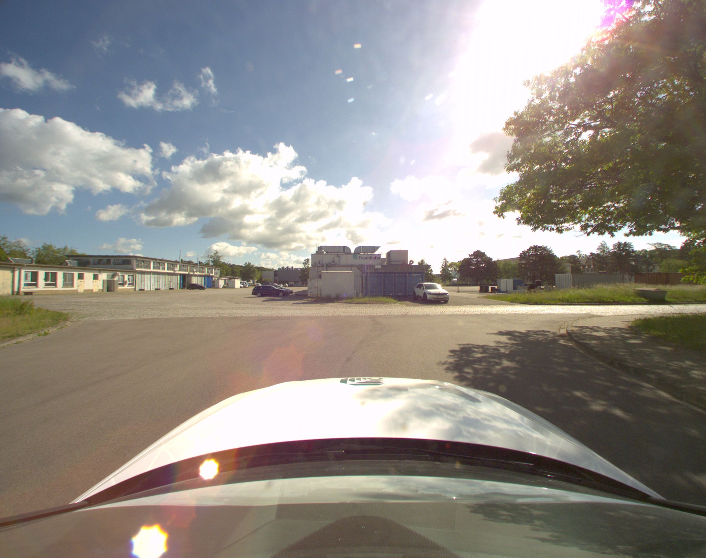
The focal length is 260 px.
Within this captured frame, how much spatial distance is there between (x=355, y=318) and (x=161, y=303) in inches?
765

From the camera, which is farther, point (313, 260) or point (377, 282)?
point (313, 260)

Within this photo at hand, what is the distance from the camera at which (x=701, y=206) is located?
5.34 meters

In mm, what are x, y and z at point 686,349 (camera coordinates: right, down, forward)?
(6645, 1445, 5347)

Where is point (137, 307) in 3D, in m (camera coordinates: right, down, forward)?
(-15.76, 2.13, 18.85)

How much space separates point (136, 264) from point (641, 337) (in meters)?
73.9

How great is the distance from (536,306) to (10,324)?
25.5 metres

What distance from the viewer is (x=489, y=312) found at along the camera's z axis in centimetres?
1376

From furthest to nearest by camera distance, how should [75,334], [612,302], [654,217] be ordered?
[612,302], [75,334], [654,217]

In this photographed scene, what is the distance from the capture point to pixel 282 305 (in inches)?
848

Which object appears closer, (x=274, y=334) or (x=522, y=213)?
(x=274, y=334)

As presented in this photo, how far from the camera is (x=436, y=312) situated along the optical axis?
1419 cm

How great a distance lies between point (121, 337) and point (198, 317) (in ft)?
14.2

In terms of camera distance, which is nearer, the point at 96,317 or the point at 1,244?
the point at 96,317

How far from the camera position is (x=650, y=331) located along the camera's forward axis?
7057mm

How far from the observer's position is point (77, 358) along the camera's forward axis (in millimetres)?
5499

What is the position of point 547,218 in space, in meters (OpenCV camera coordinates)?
(6.38, -1.96, 8.89)

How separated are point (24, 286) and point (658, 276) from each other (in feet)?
259

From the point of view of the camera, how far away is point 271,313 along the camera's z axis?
1436 centimetres

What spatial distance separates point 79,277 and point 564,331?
64.7 metres

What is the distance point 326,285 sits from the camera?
25306 mm

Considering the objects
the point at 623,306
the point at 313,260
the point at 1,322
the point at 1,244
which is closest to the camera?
the point at 1,322

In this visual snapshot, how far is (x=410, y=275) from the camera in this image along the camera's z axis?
2655 cm
